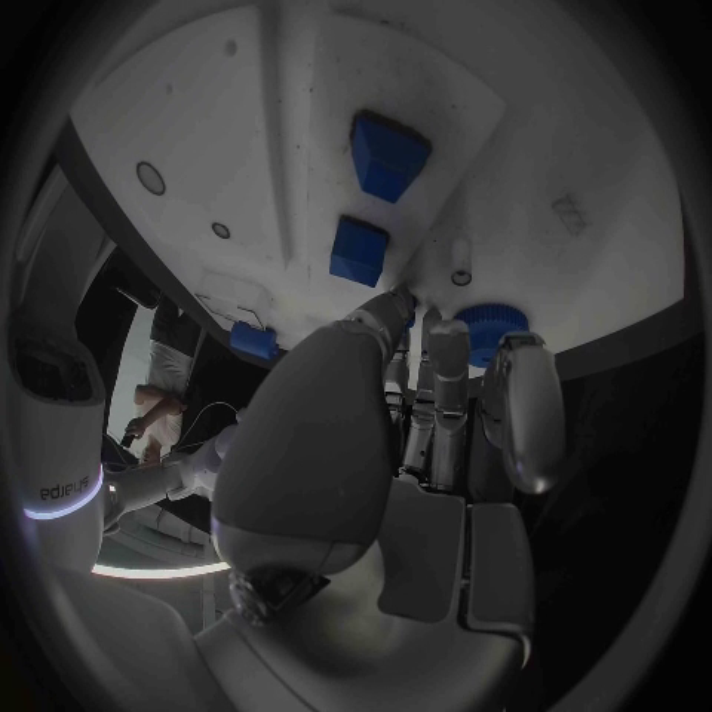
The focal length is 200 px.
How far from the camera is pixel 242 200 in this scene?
0.255ft

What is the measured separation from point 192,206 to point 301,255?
0.241ft

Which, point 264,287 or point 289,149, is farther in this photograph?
point 264,287

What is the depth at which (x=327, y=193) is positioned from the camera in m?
0.070

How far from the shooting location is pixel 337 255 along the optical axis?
3.06 inches

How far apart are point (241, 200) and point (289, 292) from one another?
9.4 centimetres

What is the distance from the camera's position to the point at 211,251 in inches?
4.57

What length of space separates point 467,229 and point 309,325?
18.5 cm

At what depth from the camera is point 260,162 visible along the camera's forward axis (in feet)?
0.197

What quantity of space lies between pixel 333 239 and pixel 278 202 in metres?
0.030

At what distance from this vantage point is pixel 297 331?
0.832 feet

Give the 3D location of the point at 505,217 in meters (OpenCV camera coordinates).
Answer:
(0.062, -0.047, 0.065)

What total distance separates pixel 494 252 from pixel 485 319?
0.044 meters

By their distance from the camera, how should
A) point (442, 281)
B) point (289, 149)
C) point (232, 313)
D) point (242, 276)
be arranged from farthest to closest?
point (232, 313) > point (242, 276) > point (442, 281) > point (289, 149)

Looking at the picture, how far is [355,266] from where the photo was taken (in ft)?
0.263

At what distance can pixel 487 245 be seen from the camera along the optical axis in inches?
3.19

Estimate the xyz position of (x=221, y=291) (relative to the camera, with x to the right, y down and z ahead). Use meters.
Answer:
(-0.127, -0.049, 0.160)

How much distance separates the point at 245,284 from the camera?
0.166m

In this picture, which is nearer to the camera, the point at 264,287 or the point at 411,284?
the point at 411,284

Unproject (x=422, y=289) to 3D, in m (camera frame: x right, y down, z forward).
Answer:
(0.041, -0.035, 0.126)

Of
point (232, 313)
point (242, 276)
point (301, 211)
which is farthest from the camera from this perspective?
point (232, 313)

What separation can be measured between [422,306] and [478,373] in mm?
154

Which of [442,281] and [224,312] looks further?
[224,312]
